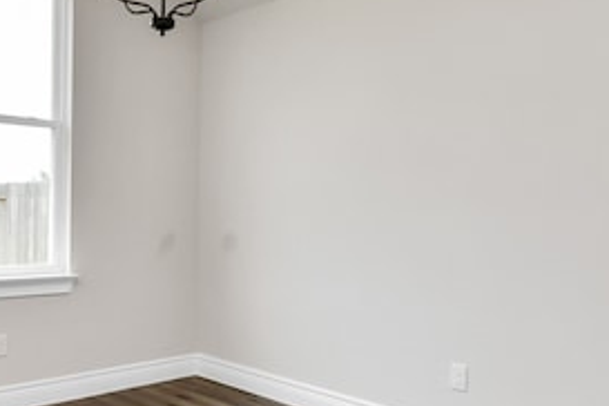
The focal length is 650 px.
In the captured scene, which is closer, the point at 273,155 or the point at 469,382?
the point at 469,382

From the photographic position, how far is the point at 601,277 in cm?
289

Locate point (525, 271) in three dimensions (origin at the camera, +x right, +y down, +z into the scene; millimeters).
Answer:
(935, 302, 3076)

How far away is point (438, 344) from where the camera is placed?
332cm

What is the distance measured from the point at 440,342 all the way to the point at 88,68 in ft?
8.20

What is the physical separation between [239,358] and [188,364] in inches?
16.7

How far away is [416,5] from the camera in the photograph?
343 cm

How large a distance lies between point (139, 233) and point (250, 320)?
91 centimetres

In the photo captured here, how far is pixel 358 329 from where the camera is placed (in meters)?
3.61

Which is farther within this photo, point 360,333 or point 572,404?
point 360,333

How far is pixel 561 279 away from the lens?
9.78ft

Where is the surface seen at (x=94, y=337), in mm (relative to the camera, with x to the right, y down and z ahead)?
(-1293, 832, 3803)

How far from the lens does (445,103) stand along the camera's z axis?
333 cm

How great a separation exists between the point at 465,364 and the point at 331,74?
1689mm

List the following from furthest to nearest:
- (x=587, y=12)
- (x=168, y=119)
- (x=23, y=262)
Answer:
1. (x=168, y=119)
2. (x=23, y=262)
3. (x=587, y=12)

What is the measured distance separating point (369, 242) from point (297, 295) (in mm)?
590

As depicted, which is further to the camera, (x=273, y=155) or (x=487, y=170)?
(x=273, y=155)

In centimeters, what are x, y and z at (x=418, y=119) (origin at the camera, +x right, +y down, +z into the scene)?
(54, -42, 342)

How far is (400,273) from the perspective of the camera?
3.46 m

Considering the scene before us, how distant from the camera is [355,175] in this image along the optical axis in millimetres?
3645

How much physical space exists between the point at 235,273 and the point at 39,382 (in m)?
1.40

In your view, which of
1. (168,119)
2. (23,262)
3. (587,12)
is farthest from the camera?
(168,119)

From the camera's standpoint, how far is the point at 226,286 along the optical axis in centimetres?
426
